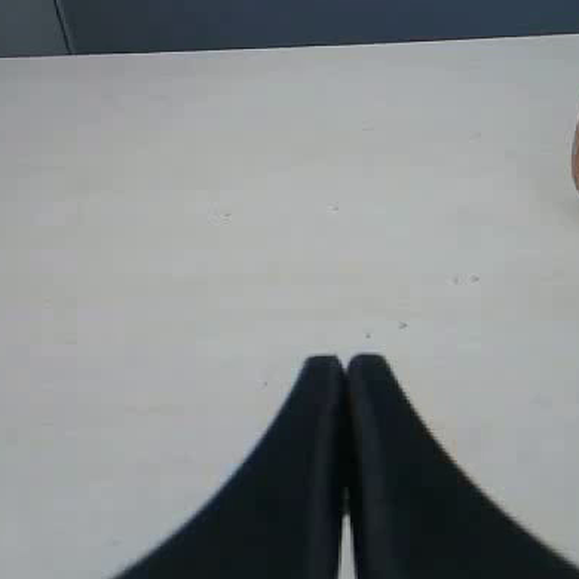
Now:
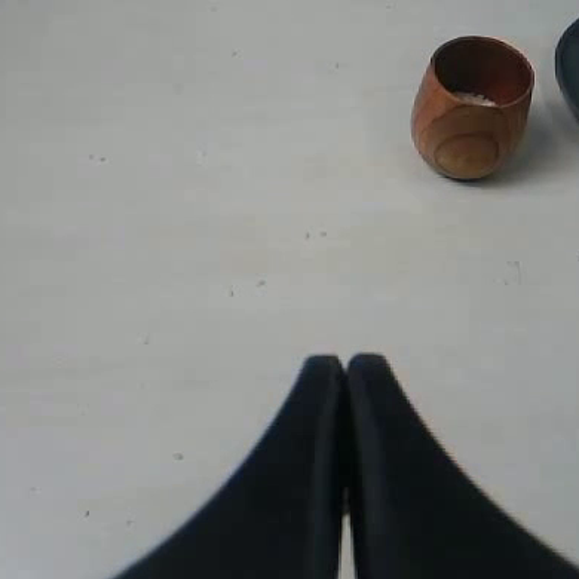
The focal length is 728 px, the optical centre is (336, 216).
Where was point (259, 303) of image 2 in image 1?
[401, 346]
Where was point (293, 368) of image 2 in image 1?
[448, 417]
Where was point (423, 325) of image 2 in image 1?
out of view
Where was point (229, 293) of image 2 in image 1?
[364, 335]
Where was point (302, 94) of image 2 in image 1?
[439, 157]
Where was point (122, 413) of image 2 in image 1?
[231, 460]
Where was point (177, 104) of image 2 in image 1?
[306, 169]
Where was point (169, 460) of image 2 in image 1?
hidden
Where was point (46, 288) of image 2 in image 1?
[155, 329]
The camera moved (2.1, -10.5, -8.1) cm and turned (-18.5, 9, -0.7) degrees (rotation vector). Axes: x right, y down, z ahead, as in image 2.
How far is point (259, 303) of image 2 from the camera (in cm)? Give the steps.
In image 1: (401, 346)
Lens distortion: small
Without the rotation = (401, 346) rotated by (18.5, -9, 0.7) degrees = (285, 108)
Shift in y = 108 - 303 = -195 px
Pixels from centre = 108 - 216 = -108 px
Depth = (focal length * move down - pixels from centre * move ahead) / shift = (728 * (-10.5) - (-108) * (-8.1)) / (-195) = (-7644 - 874.8) / (-195) = -8518.8 / (-195) = 43.7 cm
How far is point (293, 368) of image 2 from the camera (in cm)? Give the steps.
In image 1: (448, 417)
Lens distortion: small
Without the rotation = (448, 417) rotated by (18.5, -9, 0.7) degrees = (329, 176)
Shift in y = 176 - 368 = -192 px
Pixels from centre = 176 - 216 = -40 px
Depth = (focal length * move down - pixels from centre * move ahead) / shift = (728 * (-10.5) - (-40) * (-8.1)) / (-192) = (-7644 - 324) / (-192) = -7968 / (-192) = 41.5 cm
